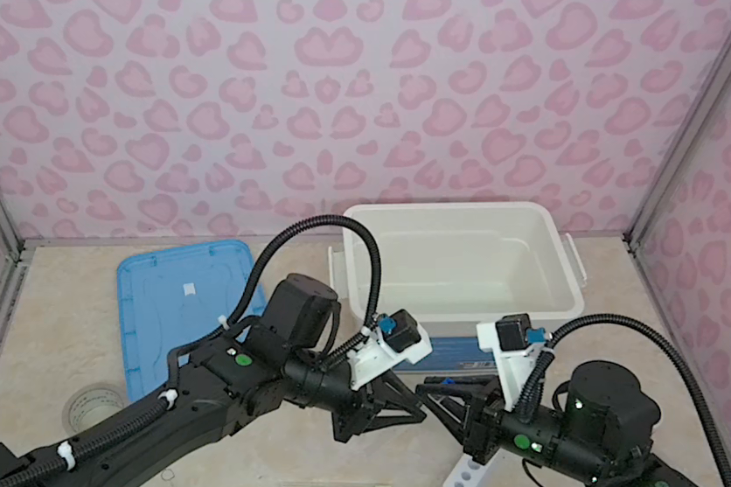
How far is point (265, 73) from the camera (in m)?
1.012
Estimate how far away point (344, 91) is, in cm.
103.8
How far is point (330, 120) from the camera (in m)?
1.073
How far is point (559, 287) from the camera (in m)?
0.961
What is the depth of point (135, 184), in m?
1.171
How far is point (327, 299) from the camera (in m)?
0.643
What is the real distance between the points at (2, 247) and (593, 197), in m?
1.104
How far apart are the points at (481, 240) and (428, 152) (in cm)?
18.1
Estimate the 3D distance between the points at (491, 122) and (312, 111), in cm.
29.6
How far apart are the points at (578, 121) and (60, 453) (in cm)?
97.1
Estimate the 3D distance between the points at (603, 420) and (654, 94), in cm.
70.2
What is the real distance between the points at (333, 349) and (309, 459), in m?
0.349
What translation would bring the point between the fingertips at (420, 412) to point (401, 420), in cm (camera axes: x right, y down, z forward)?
-2.3, 0.7, -1.2
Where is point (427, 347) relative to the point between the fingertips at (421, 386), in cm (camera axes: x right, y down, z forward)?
-0.6, -4.8, -6.4
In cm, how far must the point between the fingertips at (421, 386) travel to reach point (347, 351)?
13.0
